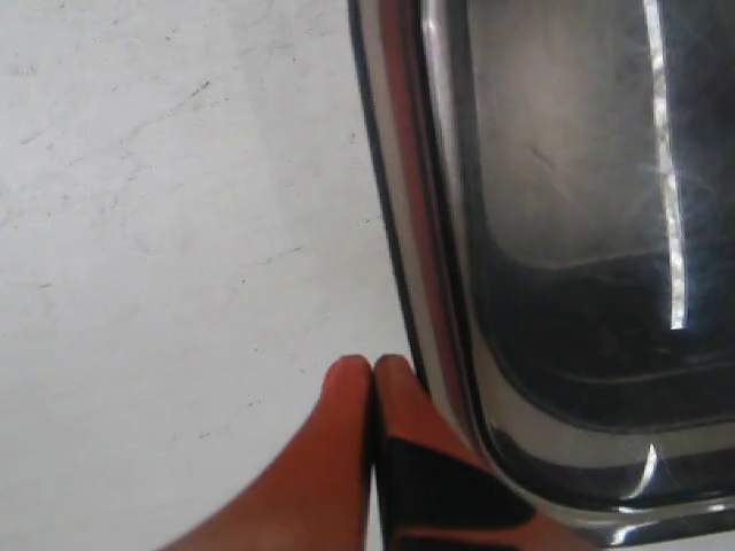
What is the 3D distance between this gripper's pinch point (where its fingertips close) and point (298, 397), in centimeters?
7.6

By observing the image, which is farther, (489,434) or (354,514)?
(489,434)

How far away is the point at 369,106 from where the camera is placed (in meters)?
0.162

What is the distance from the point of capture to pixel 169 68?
15.7 cm

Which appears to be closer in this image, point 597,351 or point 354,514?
point 354,514

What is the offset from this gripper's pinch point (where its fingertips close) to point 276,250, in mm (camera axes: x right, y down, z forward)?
(-29, -31, 55)

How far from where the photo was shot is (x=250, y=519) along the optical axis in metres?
0.064

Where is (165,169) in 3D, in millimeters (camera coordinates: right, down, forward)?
(-58, -23, 165)

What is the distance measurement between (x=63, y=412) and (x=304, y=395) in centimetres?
7.9

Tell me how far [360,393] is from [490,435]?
0.109 meters

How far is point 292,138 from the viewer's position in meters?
0.164

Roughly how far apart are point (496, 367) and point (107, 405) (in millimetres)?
128

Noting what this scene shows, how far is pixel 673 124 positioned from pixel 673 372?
0.079 m

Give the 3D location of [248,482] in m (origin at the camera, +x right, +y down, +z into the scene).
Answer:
(-0.041, 0.081, 0.199)

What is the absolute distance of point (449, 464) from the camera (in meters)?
0.077

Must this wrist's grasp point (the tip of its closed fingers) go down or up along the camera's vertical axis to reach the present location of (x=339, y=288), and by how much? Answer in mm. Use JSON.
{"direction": "up", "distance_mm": 19}

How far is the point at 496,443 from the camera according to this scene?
0.626 feet

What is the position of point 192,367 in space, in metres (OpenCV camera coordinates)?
(-0.056, 0.039, 0.185)

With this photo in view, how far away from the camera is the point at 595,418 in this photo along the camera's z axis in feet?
0.620

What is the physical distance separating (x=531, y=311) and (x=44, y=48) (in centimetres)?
15.9

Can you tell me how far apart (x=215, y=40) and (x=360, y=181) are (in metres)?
0.055

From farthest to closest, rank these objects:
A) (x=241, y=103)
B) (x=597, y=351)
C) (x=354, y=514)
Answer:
(x=597, y=351) > (x=241, y=103) > (x=354, y=514)

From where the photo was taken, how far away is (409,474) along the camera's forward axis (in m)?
0.075

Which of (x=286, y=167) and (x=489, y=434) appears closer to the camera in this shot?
(x=286, y=167)

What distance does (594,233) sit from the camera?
17.3 centimetres

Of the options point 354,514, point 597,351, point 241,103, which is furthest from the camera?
point 597,351

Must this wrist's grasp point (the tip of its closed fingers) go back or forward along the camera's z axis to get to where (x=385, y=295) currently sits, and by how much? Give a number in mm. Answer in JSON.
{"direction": "forward", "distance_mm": 60}
